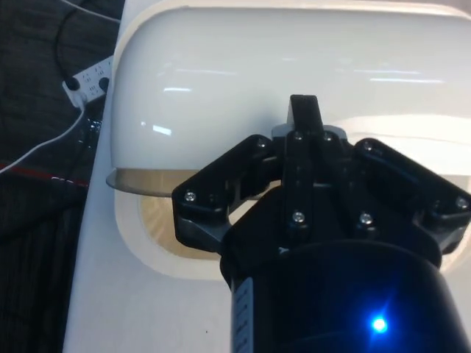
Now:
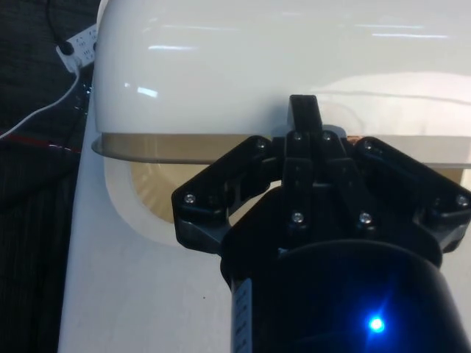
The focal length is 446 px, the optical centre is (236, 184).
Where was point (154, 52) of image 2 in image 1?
[169, 93]
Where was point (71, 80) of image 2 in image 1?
[76, 115]
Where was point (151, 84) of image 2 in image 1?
[165, 122]
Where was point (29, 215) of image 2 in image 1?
[28, 247]
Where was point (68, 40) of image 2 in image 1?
[74, 76]
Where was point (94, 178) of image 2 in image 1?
[101, 210]
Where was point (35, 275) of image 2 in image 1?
[32, 308]
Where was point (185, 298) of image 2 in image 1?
[187, 332]
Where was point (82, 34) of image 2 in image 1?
[88, 71]
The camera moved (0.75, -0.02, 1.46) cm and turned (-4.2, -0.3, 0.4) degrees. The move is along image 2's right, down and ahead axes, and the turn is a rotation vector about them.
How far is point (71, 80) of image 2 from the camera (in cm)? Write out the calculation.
In image 1: (76, 115)
Lens distortion: small
Without the rotation = (76, 115) rotated by (4.2, 0.3, -0.4) degrees = (76, 82)
Disparity in x = 76 - 71 = 5 px, too small to triangulate
Depth by eye ≈ 131.2 cm
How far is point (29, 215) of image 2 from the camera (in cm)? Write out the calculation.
In image 1: (28, 247)
Lens distortion: small
Without the rotation = (28, 247) rotated by (4.2, 0.3, -0.4) degrees = (33, 215)
Disparity in x = 33 - 29 = 4 px, too small to triangulate
Depth by eye ≈ 140.3 cm
